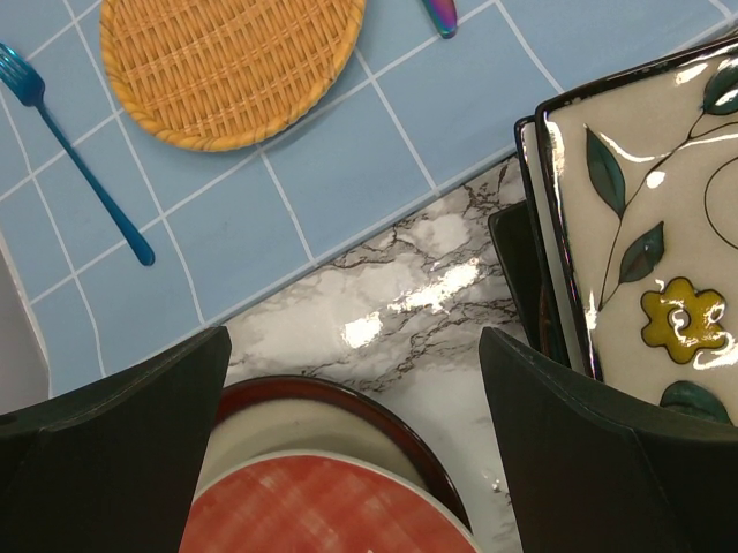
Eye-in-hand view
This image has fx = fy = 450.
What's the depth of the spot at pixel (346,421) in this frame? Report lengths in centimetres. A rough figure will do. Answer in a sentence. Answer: The camera is 26 centimetres from the spot at pixel (346,421).
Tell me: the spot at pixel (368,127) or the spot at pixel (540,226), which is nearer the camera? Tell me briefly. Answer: the spot at pixel (540,226)
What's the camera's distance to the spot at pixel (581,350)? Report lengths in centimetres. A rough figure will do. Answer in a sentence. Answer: I'd estimate 19 centimetres.
